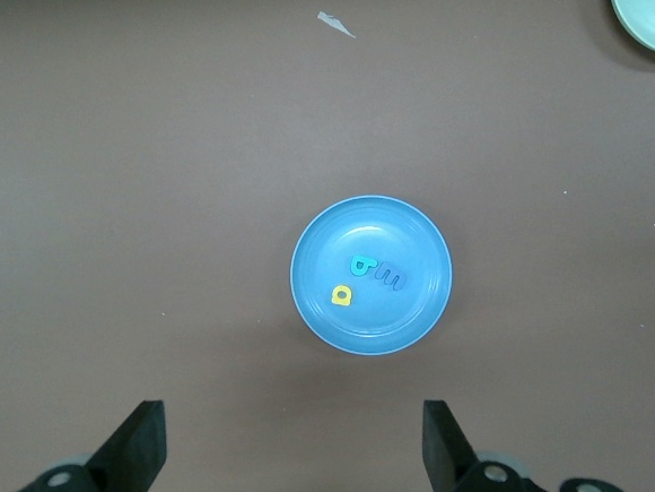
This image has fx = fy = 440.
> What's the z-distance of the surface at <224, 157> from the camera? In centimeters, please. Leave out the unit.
56
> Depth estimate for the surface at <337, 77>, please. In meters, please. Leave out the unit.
0.55
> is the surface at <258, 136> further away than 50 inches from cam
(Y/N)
N
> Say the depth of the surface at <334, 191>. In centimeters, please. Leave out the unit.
56
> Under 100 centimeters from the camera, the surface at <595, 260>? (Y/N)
Y
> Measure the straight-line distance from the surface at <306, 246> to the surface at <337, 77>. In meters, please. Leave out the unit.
0.22
